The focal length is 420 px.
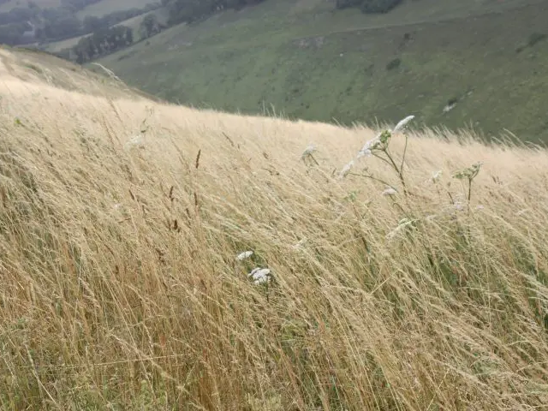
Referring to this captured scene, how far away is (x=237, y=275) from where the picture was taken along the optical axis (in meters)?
2.15

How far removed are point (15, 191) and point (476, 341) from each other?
3101 mm

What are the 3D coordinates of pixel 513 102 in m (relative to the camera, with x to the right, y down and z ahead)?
(28.54, -12.31, 50.88)

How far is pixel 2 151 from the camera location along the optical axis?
3823 mm

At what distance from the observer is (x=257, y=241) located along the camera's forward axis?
2.56 meters

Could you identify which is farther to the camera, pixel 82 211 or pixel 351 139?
pixel 351 139

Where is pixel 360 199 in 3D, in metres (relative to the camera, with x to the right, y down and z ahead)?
(0.66, -0.05, 3.26)

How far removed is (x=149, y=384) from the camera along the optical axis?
1.57 meters

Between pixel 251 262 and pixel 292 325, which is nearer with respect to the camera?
pixel 292 325

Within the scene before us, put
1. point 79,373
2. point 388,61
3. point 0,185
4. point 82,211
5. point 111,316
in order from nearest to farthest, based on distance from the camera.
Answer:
1. point 79,373
2. point 111,316
3. point 82,211
4. point 0,185
5. point 388,61

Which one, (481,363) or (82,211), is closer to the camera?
(481,363)

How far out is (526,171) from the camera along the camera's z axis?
5.54 meters

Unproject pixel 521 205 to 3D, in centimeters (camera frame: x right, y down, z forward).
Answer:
(198, 0, 342)

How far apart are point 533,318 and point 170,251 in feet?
6.05

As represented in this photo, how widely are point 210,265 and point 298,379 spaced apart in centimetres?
69

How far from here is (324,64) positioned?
7723cm

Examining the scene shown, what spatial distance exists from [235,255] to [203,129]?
13.7 feet

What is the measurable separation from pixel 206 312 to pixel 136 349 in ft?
0.98

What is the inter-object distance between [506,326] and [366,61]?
76.4 metres

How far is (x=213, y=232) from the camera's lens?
2699 mm

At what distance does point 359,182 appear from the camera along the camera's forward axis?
141 inches

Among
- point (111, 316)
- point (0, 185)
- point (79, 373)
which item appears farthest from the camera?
point (0, 185)

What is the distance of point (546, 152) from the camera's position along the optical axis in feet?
30.2
